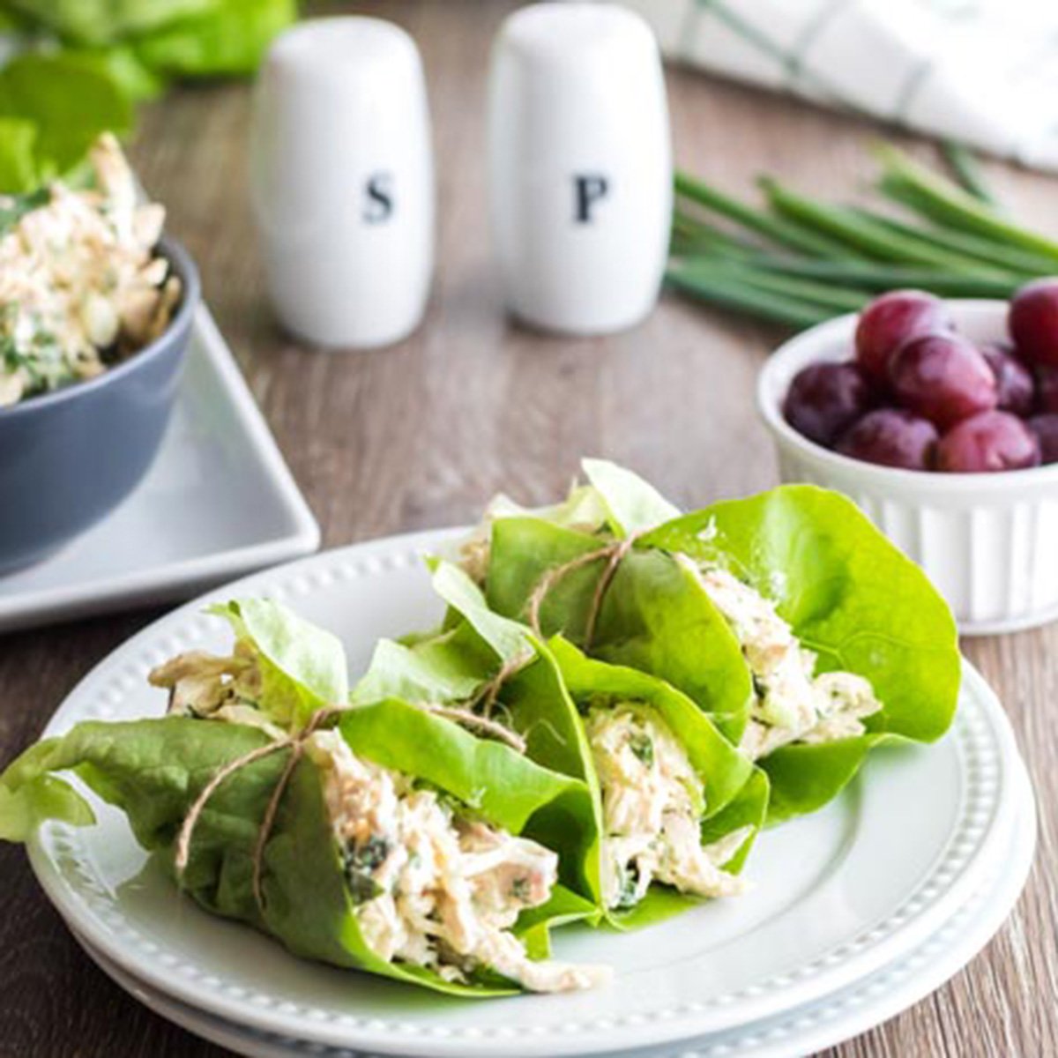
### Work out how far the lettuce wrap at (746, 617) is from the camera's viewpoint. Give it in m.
0.633

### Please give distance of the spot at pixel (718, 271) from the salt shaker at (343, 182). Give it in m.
0.114

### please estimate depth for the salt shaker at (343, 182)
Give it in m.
0.902

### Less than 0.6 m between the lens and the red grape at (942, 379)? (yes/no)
No.

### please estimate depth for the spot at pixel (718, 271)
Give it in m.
0.942

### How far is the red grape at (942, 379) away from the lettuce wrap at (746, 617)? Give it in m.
0.126

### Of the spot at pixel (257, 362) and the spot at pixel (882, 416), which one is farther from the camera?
spot at pixel (257, 362)

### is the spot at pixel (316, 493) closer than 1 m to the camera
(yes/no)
Yes.

